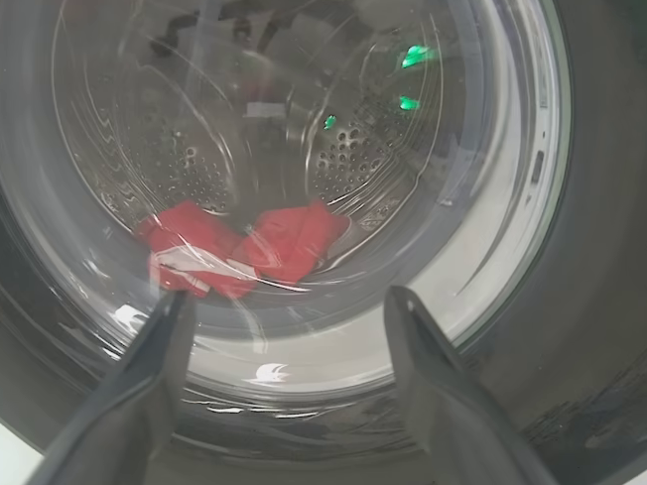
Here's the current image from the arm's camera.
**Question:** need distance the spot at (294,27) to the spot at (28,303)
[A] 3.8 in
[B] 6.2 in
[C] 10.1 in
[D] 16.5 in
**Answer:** [C] 10.1 in

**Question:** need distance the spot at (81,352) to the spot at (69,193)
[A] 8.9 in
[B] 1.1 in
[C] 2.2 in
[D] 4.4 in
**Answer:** [D] 4.4 in

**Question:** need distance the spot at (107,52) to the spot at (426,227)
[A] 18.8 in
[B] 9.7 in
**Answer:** [B] 9.7 in

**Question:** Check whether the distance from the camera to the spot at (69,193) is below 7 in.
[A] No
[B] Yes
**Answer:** [A] No

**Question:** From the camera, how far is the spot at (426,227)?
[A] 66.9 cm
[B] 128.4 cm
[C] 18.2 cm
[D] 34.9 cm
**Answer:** [D] 34.9 cm

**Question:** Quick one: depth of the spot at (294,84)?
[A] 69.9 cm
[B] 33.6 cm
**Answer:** [B] 33.6 cm

